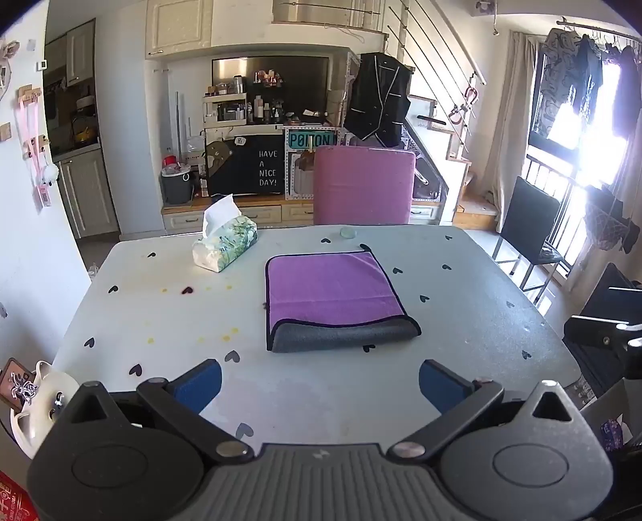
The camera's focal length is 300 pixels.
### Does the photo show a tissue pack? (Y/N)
Y

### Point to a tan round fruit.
I don't see any tan round fruit in this image.

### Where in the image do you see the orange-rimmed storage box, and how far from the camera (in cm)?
I can't see the orange-rimmed storage box here.

